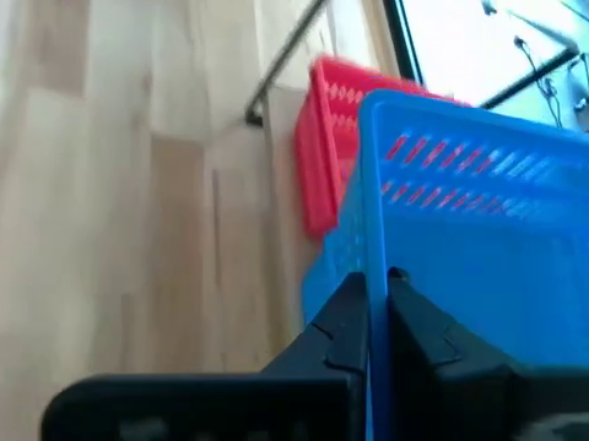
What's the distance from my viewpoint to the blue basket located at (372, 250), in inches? 3.8 inches
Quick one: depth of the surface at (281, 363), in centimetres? 6.1 centimetres
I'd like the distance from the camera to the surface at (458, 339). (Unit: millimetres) 66 millimetres
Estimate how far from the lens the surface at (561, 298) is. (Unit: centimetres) 18.3 centimetres
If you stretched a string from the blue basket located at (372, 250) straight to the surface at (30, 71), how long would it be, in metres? 0.288 metres
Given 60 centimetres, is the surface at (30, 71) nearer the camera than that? Yes
